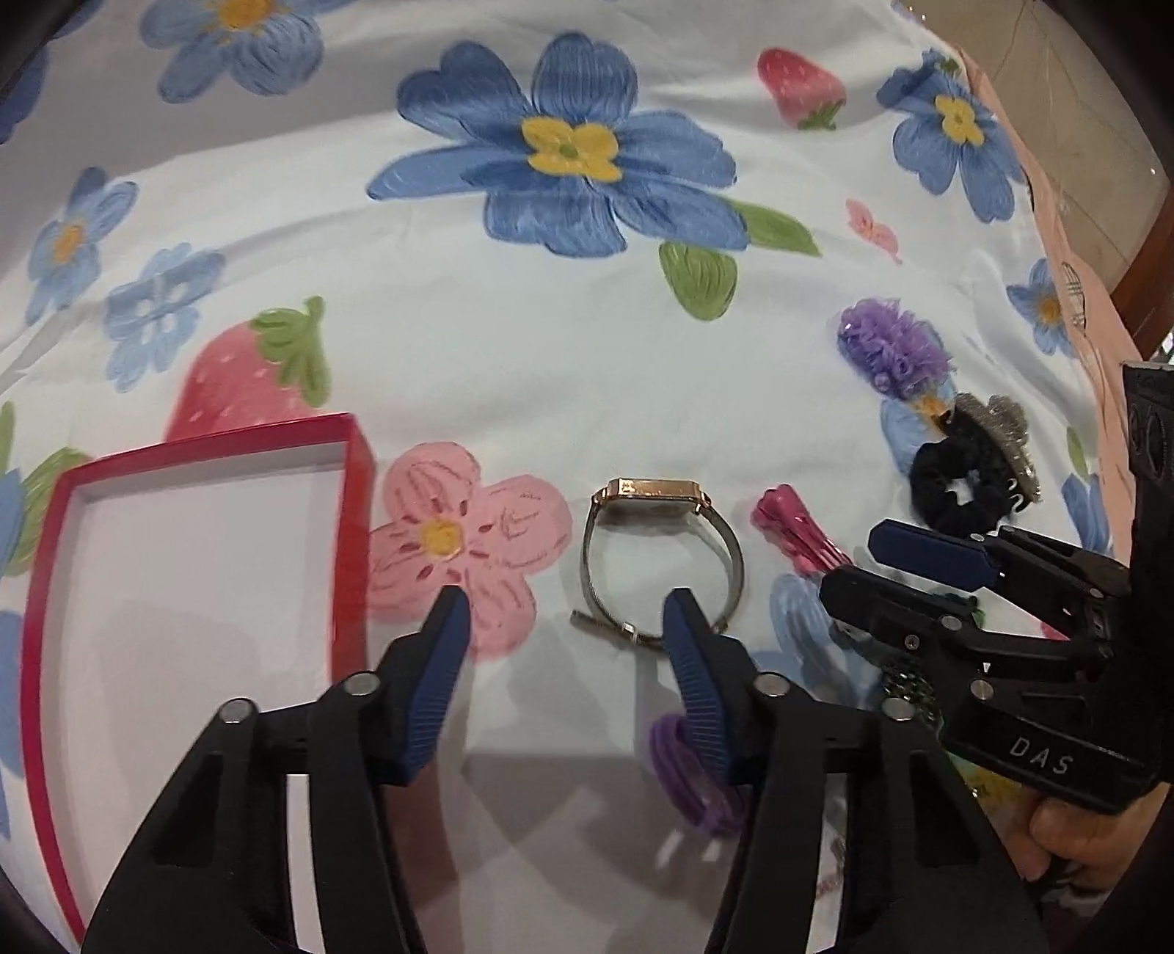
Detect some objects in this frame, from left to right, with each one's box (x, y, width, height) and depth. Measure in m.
gold wristwatch: [572, 478, 173, 171], 0.154 m
purple hair tie: [649, 714, 98, 124], 0.108 m
pink hair clip: [751, 484, 100, 94], 0.164 m
purple hair tie: [837, 299, 112, 102], 0.211 m

